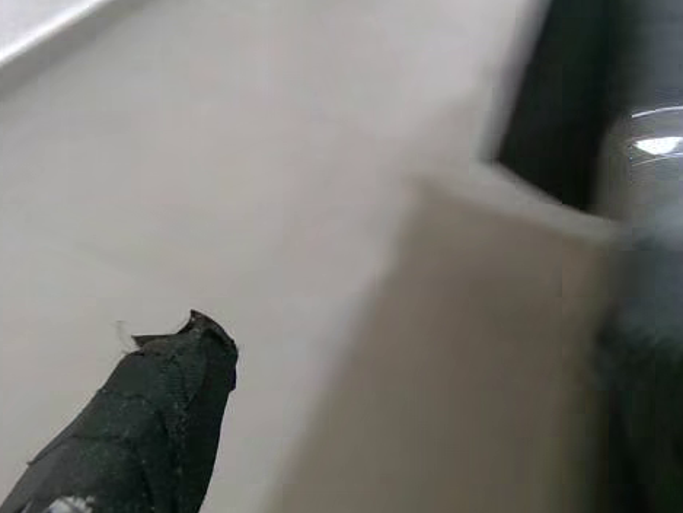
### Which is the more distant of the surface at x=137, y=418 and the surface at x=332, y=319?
The surface at x=332, y=319.

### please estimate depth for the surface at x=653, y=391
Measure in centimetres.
About 8.6 cm.

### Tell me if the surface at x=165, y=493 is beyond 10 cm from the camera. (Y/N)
N.

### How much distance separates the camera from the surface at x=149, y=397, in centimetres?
About 7.5 cm.

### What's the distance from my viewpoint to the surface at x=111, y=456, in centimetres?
About 6.5 cm.

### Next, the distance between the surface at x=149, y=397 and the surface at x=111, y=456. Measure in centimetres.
About 1.0 cm.

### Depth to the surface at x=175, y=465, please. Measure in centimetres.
About 7.3 cm.

